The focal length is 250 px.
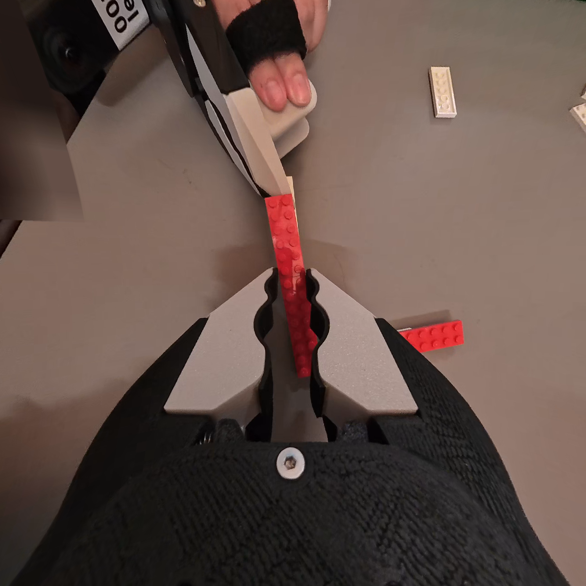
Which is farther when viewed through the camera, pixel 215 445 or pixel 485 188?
pixel 485 188

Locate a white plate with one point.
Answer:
(292,193)

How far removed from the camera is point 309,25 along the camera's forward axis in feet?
0.47

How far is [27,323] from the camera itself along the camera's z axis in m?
0.17

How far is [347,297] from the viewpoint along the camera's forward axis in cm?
10.8

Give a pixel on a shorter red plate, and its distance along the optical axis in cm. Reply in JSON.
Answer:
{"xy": [434, 339], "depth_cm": 16.1}

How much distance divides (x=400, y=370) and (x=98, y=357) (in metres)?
0.18

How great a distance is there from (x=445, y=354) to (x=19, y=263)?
304 mm

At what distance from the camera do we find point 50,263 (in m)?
0.17

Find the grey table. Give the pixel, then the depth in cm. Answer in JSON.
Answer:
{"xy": [412, 206], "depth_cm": 19.0}

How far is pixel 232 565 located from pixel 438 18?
381mm

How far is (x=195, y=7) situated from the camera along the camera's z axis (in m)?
0.11

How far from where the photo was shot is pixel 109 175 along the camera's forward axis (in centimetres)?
18.9

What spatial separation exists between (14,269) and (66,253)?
1.40 inches

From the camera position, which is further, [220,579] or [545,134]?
[545,134]

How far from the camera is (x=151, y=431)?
0.196ft

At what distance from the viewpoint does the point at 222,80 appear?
0.12 meters

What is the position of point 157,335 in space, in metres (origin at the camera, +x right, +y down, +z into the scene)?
(-0.092, 0.029, 0.166)

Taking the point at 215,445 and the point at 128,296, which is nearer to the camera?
the point at 215,445

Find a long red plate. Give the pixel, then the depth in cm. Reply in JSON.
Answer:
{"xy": [287, 240], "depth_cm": 14.7}

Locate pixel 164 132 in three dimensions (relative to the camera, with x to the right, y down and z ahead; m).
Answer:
(-0.104, -0.129, 0.198)
